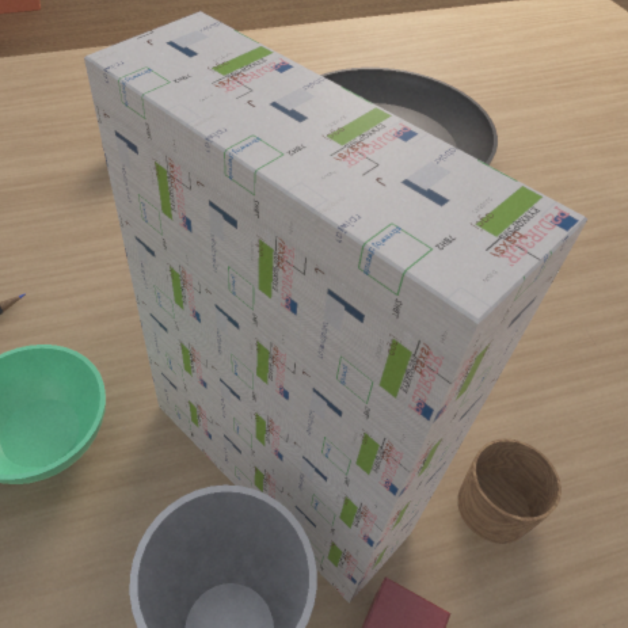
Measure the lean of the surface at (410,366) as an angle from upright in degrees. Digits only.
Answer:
0
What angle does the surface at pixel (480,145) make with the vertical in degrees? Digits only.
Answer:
49
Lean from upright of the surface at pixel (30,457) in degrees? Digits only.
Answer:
90
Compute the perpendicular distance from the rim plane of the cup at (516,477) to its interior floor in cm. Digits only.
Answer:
4
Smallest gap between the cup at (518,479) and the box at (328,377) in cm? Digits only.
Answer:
3
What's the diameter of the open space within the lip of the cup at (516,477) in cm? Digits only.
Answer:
4
